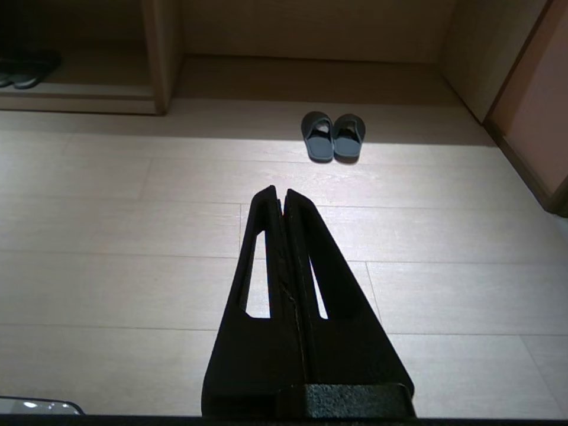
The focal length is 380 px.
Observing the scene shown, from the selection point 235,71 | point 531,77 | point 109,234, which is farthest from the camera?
point 235,71

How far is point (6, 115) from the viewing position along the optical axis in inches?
49.56

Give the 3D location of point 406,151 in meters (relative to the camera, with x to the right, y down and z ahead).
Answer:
(0.409, -0.209, 1.319)

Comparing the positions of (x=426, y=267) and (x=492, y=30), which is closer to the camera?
(x=426, y=267)

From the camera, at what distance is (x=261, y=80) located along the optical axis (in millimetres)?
1586

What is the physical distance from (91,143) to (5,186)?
0.286m

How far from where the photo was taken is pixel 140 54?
4.961ft

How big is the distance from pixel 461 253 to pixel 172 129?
0.967m

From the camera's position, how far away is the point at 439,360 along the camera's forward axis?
0.803m

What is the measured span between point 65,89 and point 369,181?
1.087 meters

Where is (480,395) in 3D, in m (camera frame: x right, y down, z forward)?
(0.375, 0.351, 0.760)

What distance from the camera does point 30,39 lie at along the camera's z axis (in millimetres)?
1536

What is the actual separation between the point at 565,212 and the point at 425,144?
0.447 meters

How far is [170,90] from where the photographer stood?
140.4cm

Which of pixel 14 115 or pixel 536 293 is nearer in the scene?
pixel 536 293

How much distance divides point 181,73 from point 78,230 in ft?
2.990

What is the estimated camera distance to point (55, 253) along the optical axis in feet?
2.894

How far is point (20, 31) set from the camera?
1545 millimetres

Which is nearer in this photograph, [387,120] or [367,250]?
[367,250]

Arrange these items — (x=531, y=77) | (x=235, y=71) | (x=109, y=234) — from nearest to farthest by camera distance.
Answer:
(x=109, y=234), (x=531, y=77), (x=235, y=71)

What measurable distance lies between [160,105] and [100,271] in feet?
2.276

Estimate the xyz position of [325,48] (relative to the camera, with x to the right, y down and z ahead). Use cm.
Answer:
(18.5, -74.4, 174.5)

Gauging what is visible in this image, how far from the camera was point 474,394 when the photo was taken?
0.761 meters
